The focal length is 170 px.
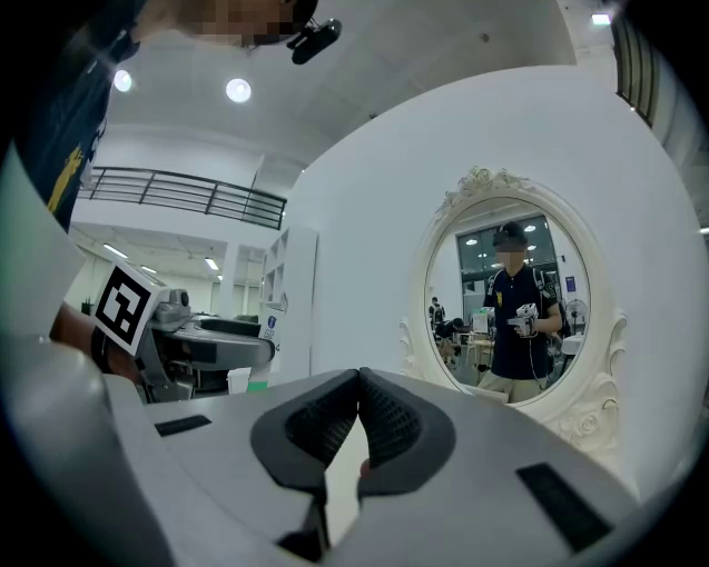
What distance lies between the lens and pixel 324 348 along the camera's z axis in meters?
1.151

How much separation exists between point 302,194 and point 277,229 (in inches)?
60.70

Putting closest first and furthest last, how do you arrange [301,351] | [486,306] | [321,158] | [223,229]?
[486,306]
[301,351]
[321,158]
[223,229]

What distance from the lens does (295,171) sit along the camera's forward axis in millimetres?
4215

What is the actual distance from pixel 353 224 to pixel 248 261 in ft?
13.281

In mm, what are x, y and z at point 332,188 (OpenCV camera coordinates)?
(-209, -887, 1448)

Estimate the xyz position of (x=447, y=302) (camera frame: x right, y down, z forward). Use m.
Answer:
(0.306, 0.064, 0.508)

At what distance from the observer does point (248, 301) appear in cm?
444.1

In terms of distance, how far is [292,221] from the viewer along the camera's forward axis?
8.471ft

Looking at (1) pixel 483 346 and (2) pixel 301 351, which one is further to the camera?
(2) pixel 301 351

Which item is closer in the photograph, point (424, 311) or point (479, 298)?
point (479, 298)

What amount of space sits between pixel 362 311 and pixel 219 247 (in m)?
3.809

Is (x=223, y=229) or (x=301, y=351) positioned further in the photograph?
(x=223, y=229)

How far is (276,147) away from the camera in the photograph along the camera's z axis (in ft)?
11.818

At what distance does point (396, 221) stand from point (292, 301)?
1.002m

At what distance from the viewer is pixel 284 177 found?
164.05 inches

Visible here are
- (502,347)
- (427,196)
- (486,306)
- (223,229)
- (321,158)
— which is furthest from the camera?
(223,229)

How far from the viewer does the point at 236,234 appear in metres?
2.975

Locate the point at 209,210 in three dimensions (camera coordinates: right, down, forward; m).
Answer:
(-3.146, -1.590, 2.862)

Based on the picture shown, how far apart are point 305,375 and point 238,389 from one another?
53.7 cm

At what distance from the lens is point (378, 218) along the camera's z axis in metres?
0.838

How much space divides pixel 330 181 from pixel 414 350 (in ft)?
5.460

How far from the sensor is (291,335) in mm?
1272
